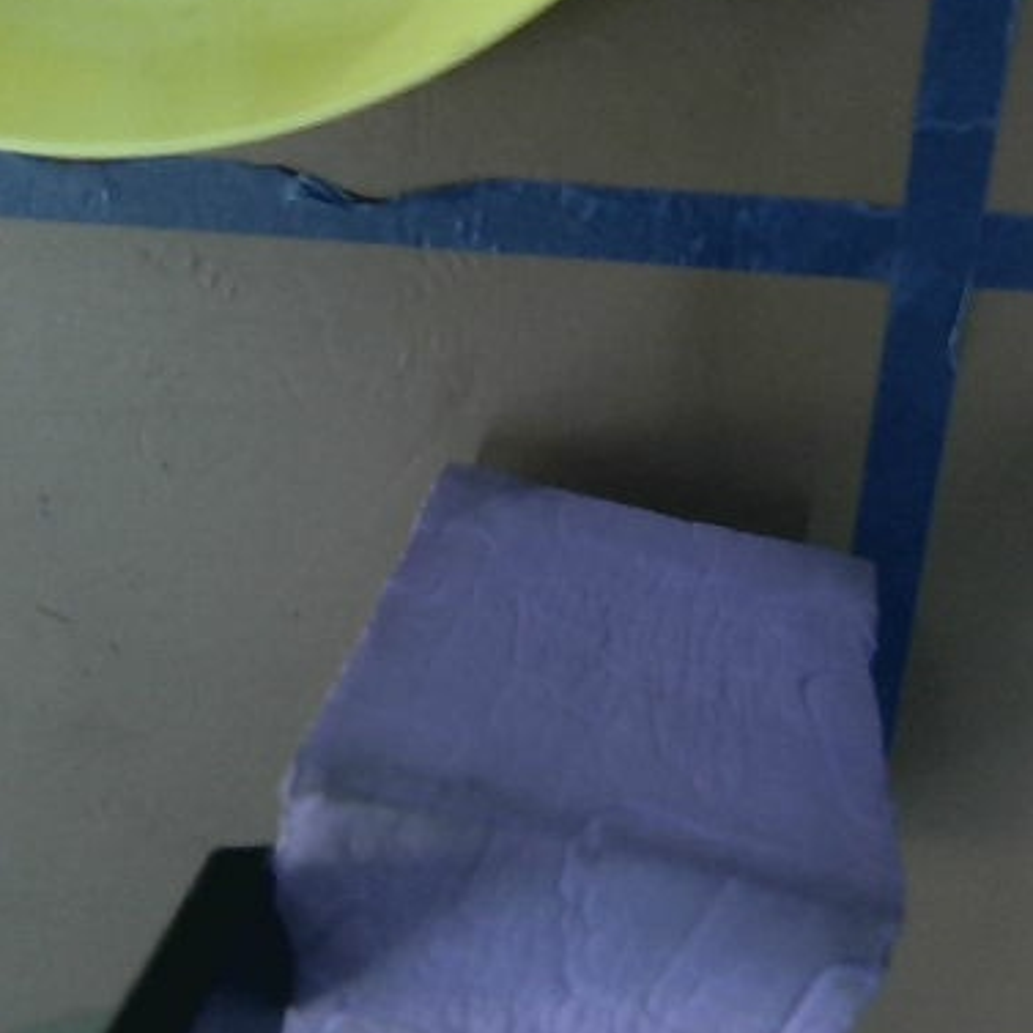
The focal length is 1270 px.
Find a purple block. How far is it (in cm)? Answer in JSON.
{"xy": [601, 782], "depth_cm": 12.4}
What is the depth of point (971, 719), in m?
0.18
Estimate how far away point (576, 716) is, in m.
0.13
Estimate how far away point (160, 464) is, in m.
0.18
